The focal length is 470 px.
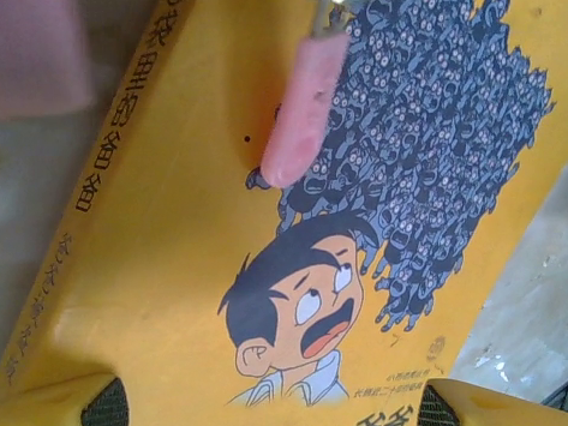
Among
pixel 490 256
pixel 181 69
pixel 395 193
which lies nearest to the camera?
pixel 181 69

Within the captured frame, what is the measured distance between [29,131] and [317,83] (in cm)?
5.1

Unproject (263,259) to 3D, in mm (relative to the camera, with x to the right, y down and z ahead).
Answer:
(-4, 10, 103)

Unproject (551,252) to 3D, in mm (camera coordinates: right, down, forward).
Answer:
(129, 19, 230)

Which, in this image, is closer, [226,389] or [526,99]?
[226,389]

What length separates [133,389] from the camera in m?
0.094

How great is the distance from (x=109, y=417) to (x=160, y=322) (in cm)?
1.9

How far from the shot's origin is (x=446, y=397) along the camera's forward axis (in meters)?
0.080

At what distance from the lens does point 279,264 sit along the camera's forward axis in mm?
106

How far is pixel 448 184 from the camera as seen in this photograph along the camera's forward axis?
131 millimetres

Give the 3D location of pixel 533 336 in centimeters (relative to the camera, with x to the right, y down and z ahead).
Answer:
(13.9, 6.9, 26.5)

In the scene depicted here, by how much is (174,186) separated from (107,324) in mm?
29

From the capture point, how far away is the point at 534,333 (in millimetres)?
262

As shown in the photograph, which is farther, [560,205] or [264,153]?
[560,205]

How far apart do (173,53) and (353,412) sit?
0.115 m

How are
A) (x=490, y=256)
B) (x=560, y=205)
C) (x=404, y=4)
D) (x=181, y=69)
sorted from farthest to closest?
(x=560, y=205) > (x=490, y=256) > (x=404, y=4) > (x=181, y=69)

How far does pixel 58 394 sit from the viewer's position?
0.079 m

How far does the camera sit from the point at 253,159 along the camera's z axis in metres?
0.092

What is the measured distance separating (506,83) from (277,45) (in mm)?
73

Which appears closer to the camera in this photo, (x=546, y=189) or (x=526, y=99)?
(x=526, y=99)

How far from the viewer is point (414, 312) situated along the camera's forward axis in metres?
0.144

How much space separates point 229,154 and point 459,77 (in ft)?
0.209

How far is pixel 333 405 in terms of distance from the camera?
0.441 ft
